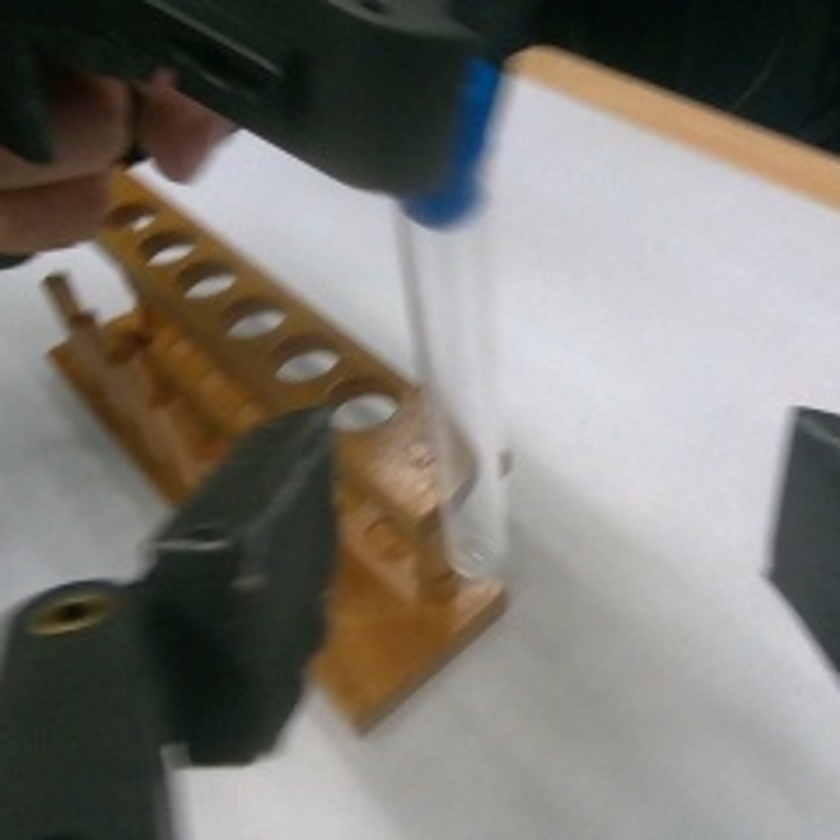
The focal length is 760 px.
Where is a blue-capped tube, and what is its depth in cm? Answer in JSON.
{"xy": [442, 218], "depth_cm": 10.7}
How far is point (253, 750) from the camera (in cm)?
7.3
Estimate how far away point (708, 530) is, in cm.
30.0
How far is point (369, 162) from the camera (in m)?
0.098
